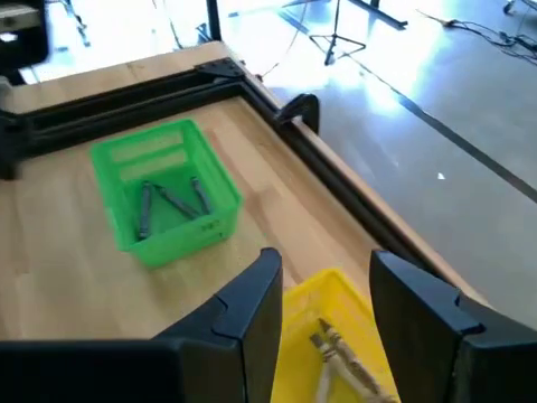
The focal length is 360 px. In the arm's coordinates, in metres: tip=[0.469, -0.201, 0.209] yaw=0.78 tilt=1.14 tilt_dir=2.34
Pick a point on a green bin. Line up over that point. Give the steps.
Green bin: at (162, 202)
Where the gripper would land: below the image
Offset right in the image ≈ -0.156 m
Offset up in the image ≈ 0.218 m
Image right, in the arm's axes = (cos(yaw), sin(yaw)) = (cos(0.78), sin(0.78)) = (0.711, 0.703)
Image up, in the arm's axes = (-sin(yaw), cos(yaw)) = (-0.703, 0.711)
Move = offset right × image right + offset up × image up = -0.156 × (0.711, 0.703) + 0.218 × (-0.703, 0.711) = (-0.264, 0.045) m
Target = tip + move = (0.469, -0.201) + (-0.264, 0.045) = (0.205, -0.156) m
Distance to move = √((-0.264)² + 0.045²) = 0.268 m
Already lined up (within 0.02 m)? 0.268 ≥ 0.02, so no
